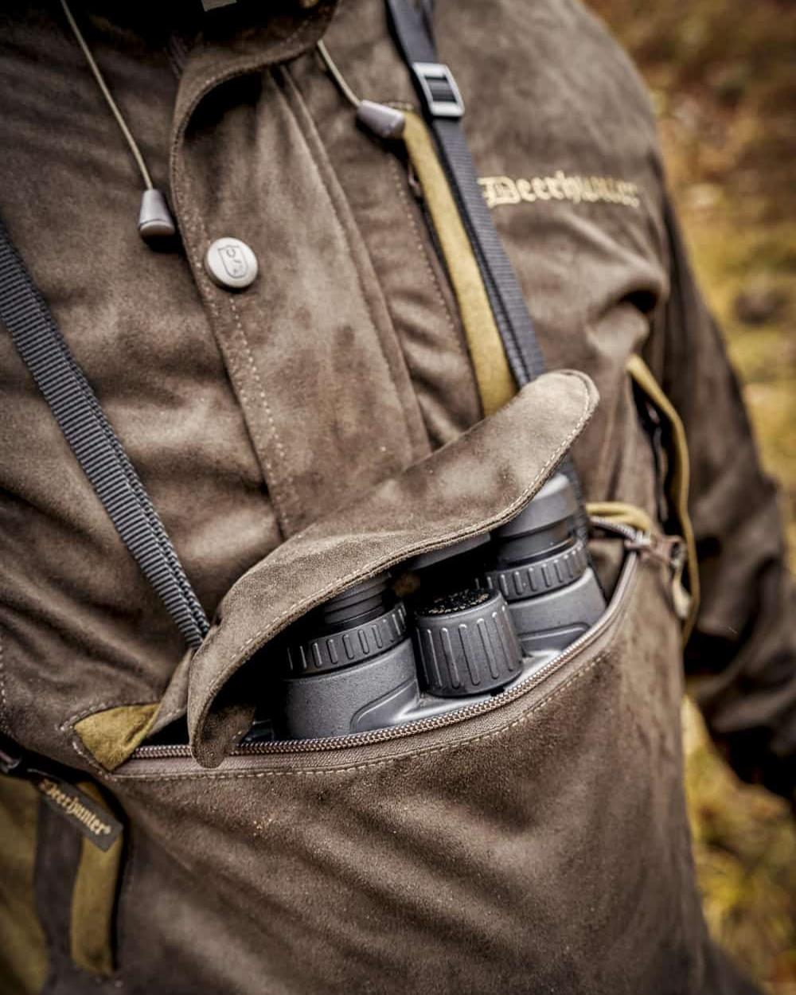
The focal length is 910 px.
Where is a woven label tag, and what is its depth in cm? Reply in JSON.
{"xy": [79, 810], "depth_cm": 37.6}
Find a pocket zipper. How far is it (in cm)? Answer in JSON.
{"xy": [458, 713], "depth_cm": 32.3}
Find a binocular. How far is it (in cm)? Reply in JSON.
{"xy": [440, 626], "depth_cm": 32.9}
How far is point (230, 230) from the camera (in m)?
0.358
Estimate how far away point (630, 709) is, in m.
0.362
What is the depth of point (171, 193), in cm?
35.1
